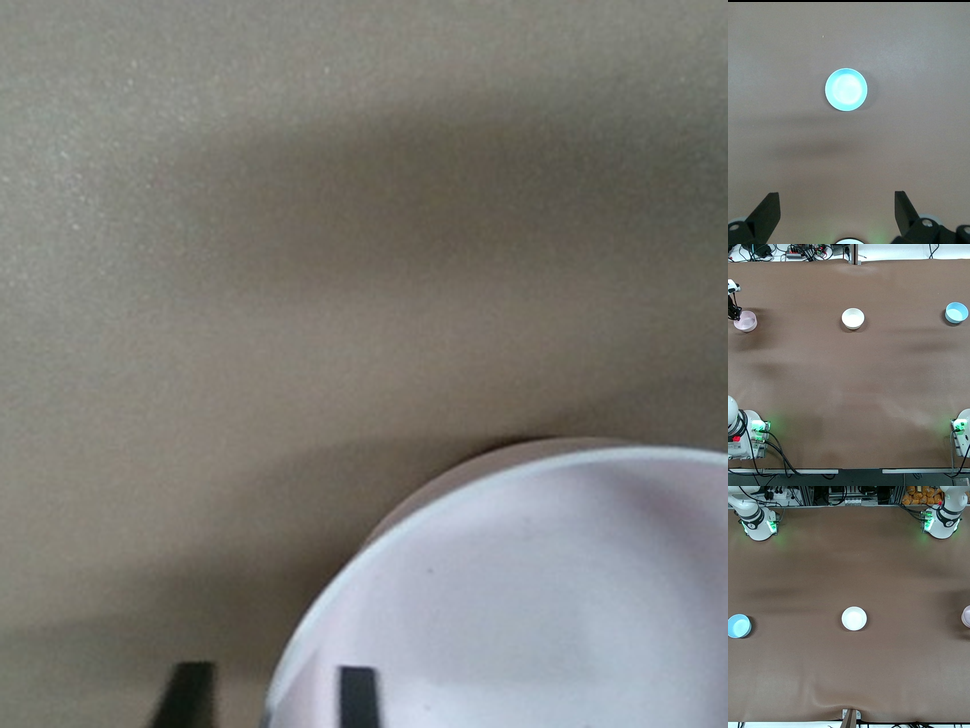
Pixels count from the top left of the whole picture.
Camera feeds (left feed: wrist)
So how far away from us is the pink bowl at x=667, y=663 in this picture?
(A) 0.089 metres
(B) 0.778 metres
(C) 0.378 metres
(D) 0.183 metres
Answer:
D
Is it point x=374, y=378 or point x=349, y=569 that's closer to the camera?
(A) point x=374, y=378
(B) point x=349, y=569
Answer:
B
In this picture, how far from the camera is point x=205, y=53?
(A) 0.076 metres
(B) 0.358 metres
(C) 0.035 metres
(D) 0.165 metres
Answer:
D
